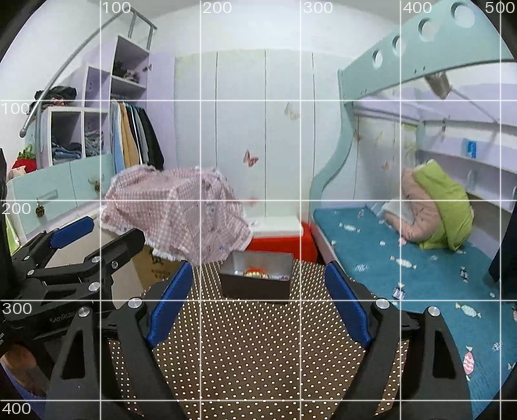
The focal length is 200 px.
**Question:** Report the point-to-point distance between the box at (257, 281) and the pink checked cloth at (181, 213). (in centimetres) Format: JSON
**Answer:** {"result_cm": 65.8}

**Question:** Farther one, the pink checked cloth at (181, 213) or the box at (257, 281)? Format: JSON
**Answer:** {"result": "pink checked cloth"}

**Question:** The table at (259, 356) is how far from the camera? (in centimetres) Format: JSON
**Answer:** {"result_cm": 25.8}

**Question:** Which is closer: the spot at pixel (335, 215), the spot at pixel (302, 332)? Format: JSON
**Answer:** {"result": "spot at pixel (302, 332)"}

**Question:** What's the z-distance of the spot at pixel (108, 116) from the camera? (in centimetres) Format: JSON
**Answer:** {"result_cm": 88.9}

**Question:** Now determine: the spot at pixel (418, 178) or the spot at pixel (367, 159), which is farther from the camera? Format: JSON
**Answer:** {"result": "spot at pixel (367, 159)"}

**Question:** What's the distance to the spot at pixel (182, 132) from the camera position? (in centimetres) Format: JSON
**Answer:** {"result_cm": 147.9}

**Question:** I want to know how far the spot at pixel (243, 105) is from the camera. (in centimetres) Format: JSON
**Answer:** {"result_cm": 141.8}

